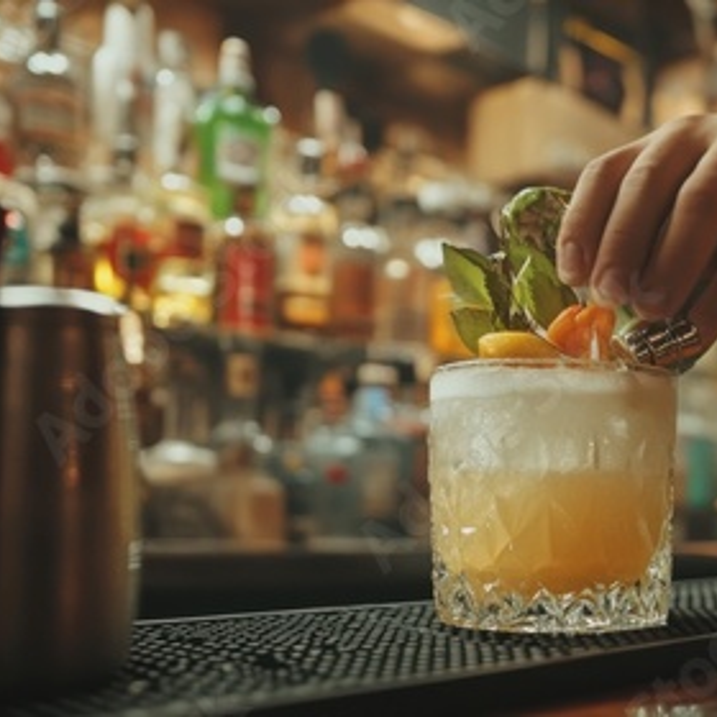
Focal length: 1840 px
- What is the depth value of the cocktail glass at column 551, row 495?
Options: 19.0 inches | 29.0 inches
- 29.0 inches
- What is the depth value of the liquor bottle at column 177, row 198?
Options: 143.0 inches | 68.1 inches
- 68.1 inches
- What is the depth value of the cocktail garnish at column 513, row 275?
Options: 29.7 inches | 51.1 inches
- 29.7 inches
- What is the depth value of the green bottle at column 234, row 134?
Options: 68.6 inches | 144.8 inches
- 68.6 inches
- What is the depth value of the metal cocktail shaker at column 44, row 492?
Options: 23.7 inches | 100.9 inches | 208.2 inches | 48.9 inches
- 23.7 inches
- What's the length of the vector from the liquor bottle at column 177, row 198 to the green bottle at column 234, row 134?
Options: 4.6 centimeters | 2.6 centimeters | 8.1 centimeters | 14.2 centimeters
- 8.1 centimeters
